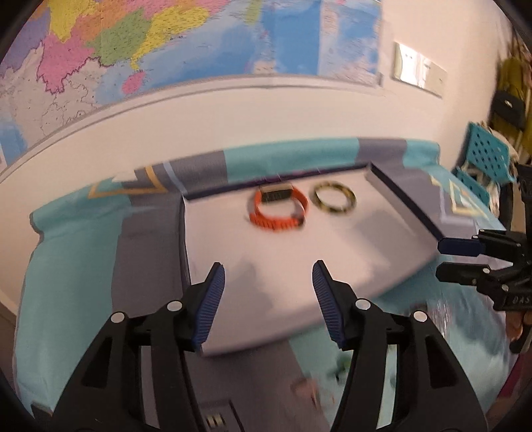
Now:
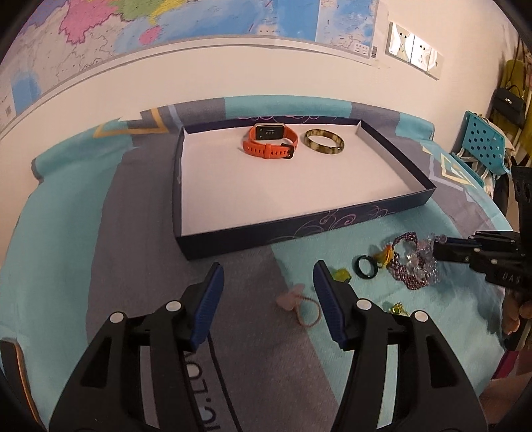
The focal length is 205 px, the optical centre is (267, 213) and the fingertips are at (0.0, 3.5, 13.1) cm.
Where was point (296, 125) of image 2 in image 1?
[303, 180]
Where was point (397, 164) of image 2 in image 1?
[409, 214]
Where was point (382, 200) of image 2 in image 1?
[396, 279]
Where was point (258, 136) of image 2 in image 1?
[265, 199]
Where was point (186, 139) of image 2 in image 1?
[187, 208]
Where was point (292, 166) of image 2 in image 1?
[303, 237]
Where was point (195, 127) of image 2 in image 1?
[196, 194]
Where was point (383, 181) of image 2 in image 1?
[396, 241]
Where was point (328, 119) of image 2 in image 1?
[337, 167]
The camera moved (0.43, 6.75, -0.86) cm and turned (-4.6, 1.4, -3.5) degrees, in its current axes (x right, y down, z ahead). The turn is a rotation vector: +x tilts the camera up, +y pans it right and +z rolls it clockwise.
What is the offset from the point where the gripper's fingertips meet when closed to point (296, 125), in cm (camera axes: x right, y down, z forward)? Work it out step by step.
In image 1: (303, 180)
Lens distortion: too large to triangulate
Depth ~ 28.7 cm
Right of the camera ~ 4.3 cm
Down from the camera ~ -13.4 cm
Offset = (right, down, depth) - fingertips = (4.3, -13.4, 28.7) - (0.0, 3.5, 13.1) = (4.3, -16.9, 15.6) cm
Between the fingers? no
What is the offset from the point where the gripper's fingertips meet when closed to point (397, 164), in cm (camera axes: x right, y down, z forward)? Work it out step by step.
In image 1: (409, 214)
Lens distortion: too large to triangulate
Depth ~ 25.5 cm
Right of the camera ~ 19.5 cm
Down from the camera ~ -7.4 cm
Offset = (right, down, depth) - fingertips = (19.5, -7.4, 25.5) - (0.0, 3.5, 13.1) = (19.5, -10.9, 12.4) cm
Between the fingers? no
